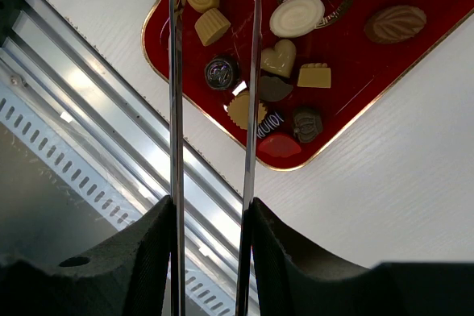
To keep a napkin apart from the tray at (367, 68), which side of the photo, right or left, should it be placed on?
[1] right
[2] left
2
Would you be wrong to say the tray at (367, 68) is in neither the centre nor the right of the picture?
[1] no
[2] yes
2
